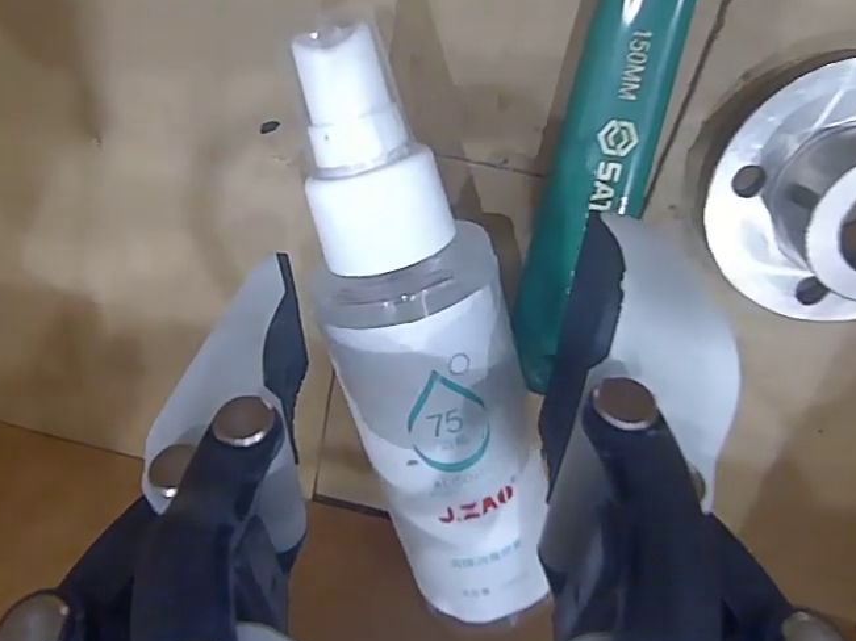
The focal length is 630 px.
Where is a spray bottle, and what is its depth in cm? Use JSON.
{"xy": [406, 298], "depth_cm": 11.1}
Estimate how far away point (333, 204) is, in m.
0.11
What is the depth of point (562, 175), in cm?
13.4
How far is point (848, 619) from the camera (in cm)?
18.3
